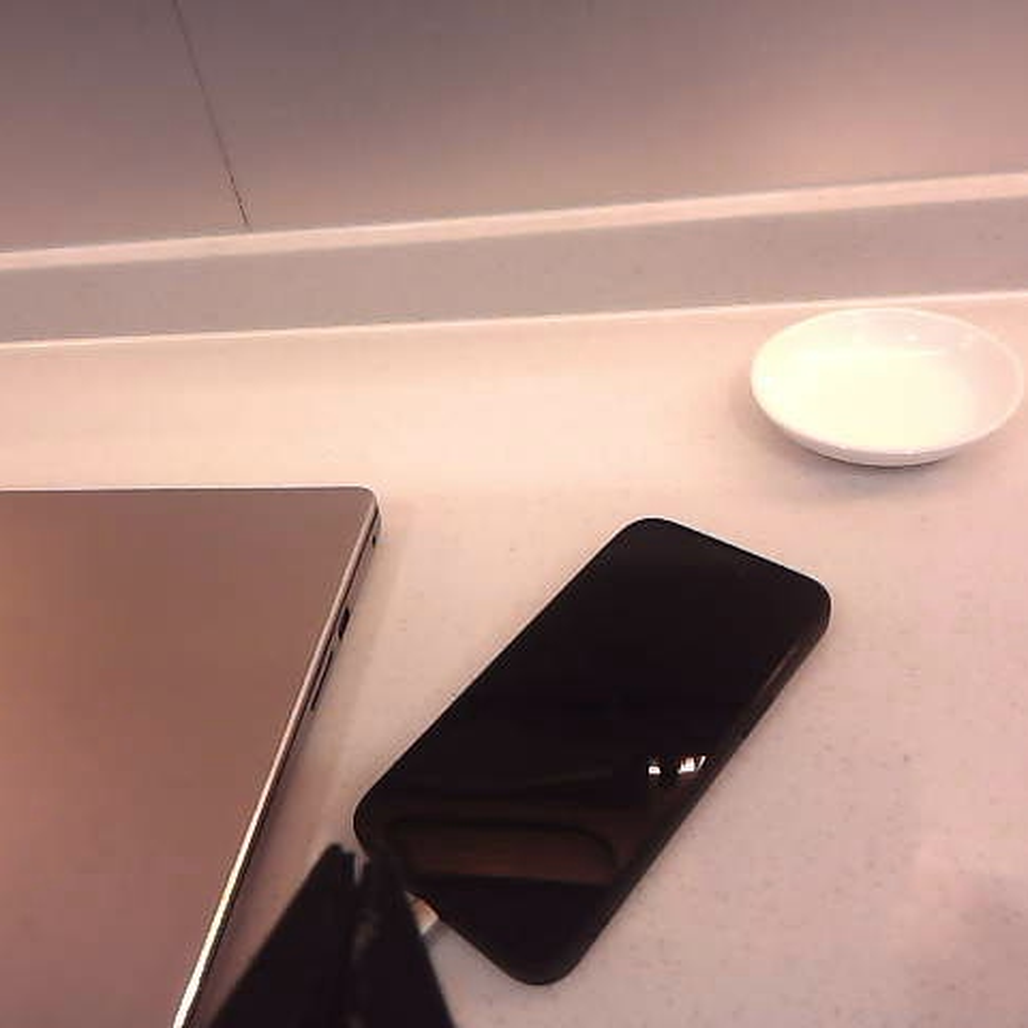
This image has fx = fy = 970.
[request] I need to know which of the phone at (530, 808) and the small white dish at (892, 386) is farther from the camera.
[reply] The small white dish
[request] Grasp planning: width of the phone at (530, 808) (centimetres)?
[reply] Roughly 8.1cm
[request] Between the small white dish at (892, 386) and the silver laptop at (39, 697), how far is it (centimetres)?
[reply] Roughly 35.9cm
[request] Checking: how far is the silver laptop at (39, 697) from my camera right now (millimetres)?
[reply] Roughly 342mm
